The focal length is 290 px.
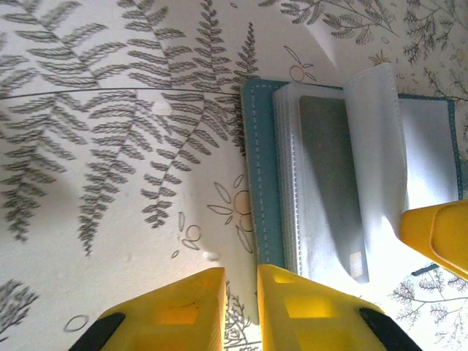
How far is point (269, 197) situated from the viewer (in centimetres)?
11.6

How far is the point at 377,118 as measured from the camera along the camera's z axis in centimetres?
11.1

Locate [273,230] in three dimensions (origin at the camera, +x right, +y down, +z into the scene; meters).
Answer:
(0.015, 0.022, 0.116)

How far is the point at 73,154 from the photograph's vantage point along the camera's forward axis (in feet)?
0.295

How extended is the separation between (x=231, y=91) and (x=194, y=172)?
0.038 metres

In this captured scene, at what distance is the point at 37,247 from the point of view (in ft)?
0.275

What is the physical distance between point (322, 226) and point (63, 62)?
0.111m

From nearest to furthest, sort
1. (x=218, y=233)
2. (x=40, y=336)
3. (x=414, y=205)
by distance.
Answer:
(x=40, y=336) < (x=218, y=233) < (x=414, y=205)

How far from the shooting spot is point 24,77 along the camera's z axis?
85 mm

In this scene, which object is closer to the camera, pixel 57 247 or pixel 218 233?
pixel 57 247

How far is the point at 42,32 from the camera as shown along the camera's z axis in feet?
0.289

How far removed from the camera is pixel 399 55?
0.571 ft

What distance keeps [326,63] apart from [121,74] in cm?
10.0

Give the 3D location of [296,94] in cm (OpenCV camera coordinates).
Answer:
(2.4, -3.3, 11.4)

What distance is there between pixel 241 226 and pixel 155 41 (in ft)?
0.255

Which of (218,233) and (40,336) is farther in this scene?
(218,233)

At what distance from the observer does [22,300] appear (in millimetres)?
82

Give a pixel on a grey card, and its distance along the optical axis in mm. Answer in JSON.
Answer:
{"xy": [329, 183], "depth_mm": 120}
